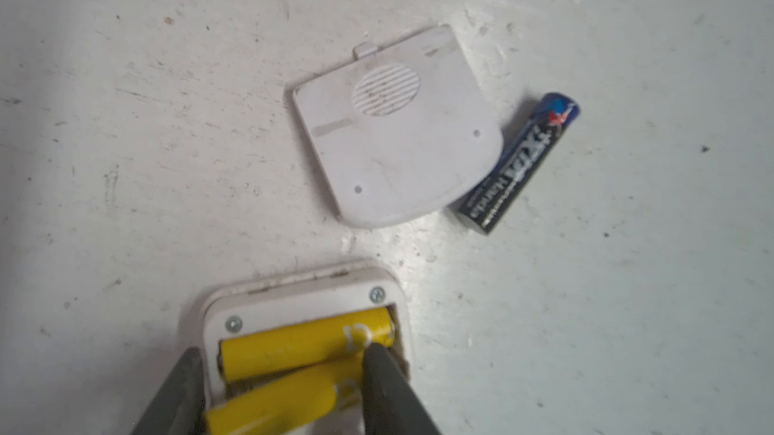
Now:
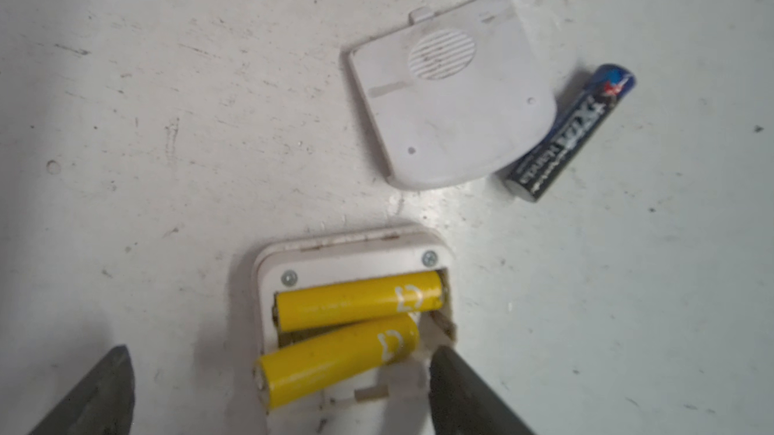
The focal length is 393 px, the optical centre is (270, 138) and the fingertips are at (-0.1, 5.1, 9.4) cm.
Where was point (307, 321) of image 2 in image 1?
[254, 368]
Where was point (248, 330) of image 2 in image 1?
[197, 383]
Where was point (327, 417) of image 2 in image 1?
out of view
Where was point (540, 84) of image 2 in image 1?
[486, 116]
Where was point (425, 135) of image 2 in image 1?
[371, 173]
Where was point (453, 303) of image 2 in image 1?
[403, 340]
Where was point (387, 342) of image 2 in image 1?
[338, 385]
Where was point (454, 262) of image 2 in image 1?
[404, 297]
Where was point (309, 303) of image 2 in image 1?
[255, 349]
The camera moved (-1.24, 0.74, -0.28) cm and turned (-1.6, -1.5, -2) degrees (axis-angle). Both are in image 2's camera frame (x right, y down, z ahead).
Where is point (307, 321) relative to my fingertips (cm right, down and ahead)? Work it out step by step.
In image 1: (254, 368)
Lens distortion: small
With the camera's turn undone = (254, 368) rotated by (1.6, 1.5, 2) degrees = (257, 353)
Shift in x = 257 − 307 = -50 px
Pixels from centre = 257 − 270 = -13 px
Depth = (focal length × move right − pixels from centre × move ahead) ÷ shift = (393 × (-1.24) − (-13) × (-0.28)) ÷ (-50) = (-487.32 − 3.64) ÷ (-50) = -490.96 ÷ (-50) = 9.8 cm
Right of the camera ≈ 0.9 cm
Down from the camera ≈ 4.2 cm
From the fingertips = (right, down, depth) − fingertips = (0.9, 4.2, 9.8) − (-0.1, 5.1, 9.4) = (1.0, -0.9, 0.4) cm
Would closing now pinch that exact spot? maybe
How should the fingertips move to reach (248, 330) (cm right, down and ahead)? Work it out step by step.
In image 1: (197, 383)
Lens distortion: small
With the camera's turn undone = (197, 383) rotated by (1.6, 1.5, 2) degrees = (201, 364)
Shift in x = 201 − 248 = -47 px
Pixels from centre = 201 − 270 = -69 px
Depth = (focal length × move right − pixels from centre × move ahead) ÷ shift = (393 × (-1.24) − (-69) × (-0.28)) ÷ (-47) = (-487.32 − 19.32) ÷ (-47) = -506.64 ÷ (-47) = 10.8 cm
Right of the camera ≈ -0.6 cm
Down from the camera ≈ 4.9 cm
From the fingertips = (right, down, depth) − fingertips = (-0.6, 4.9, 10.8) − (-0.1, 5.1, 9.4) = (-0.5, -0.2, 1.4) cm
Would closing now pinch that exact spot? maybe
